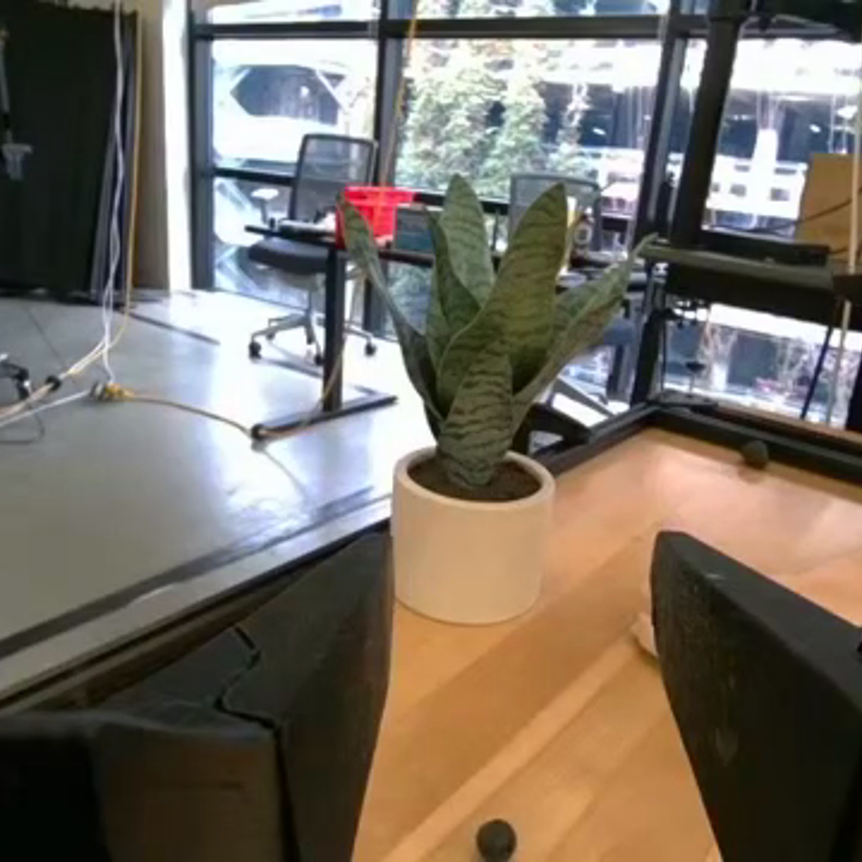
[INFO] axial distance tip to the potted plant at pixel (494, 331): 30.3 cm
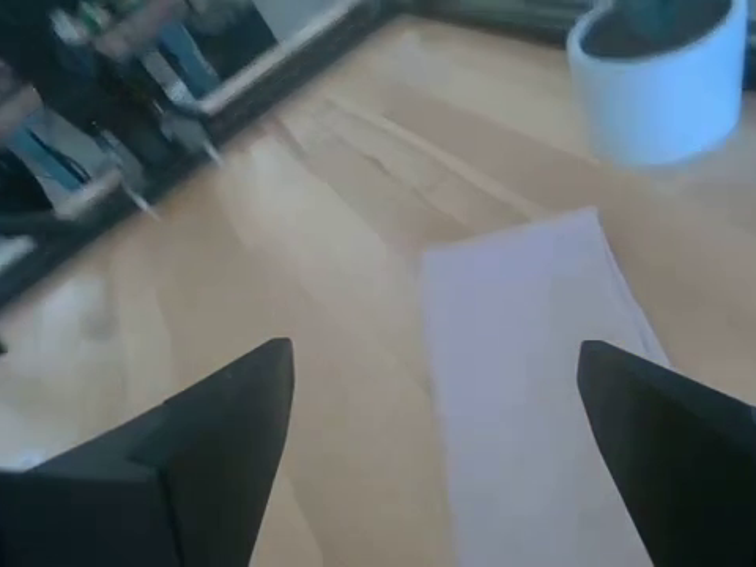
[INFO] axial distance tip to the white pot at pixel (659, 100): 21.2 cm
